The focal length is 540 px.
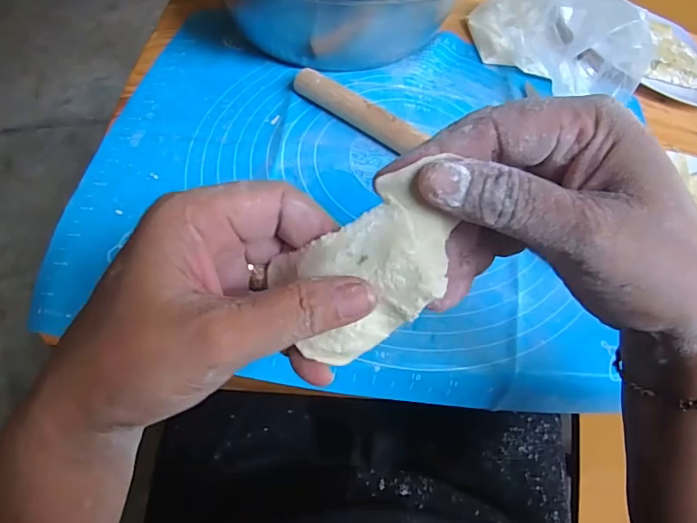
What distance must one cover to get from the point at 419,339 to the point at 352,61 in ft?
0.897

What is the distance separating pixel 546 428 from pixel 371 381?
0.274 m

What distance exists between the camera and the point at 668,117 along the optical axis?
521mm

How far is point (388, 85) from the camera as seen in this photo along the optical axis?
1.559 ft

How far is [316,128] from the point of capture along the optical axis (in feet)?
1.432

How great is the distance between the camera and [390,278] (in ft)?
0.622

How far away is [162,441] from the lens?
0.481 metres

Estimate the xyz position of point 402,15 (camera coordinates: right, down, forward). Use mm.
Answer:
(49, -223, 445)

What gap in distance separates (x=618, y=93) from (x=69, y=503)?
0.552 meters

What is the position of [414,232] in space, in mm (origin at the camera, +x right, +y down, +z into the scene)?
(23, -10, 185)

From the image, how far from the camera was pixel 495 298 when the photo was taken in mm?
358

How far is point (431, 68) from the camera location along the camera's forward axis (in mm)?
496

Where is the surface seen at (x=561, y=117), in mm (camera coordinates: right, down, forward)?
(69, -49, 163)

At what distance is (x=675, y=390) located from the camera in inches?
7.32

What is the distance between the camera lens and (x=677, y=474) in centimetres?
20.1
